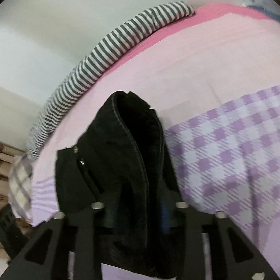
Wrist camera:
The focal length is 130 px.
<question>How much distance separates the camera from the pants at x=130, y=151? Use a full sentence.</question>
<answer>The estimated depth of the pants at x=130, y=151 from the camera is 4.3 in.</answer>
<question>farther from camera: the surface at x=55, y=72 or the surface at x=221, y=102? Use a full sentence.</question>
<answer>As for the surface at x=55, y=72 and the surface at x=221, y=102, the farther away is the surface at x=55, y=72.</answer>
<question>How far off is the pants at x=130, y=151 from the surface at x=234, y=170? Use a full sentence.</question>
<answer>The distance of the surface at x=234, y=170 from the pants at x=130, y=151 is about 3.9 in.</answer>
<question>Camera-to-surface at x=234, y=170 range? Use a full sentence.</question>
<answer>Seen from the camera, the surface at x=234, y=170 lies at a depth of 4.0 in.</answer>
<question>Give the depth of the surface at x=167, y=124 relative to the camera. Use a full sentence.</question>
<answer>In camera coordinates, the surface at x=167, y=124 has a depth of 6.5 in.</answer>
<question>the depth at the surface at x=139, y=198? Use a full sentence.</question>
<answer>The photo places the surface at x=139, y=198 at a depth of 3.9 in.</answer>
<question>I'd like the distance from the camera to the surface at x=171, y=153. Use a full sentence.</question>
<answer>The surface at x=171, y=153 sits 5.9 in from the camera.</answer>
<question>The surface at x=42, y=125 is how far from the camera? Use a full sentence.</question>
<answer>The surface at x=42, y=125 sits 17.4 in from the camera.</answer>
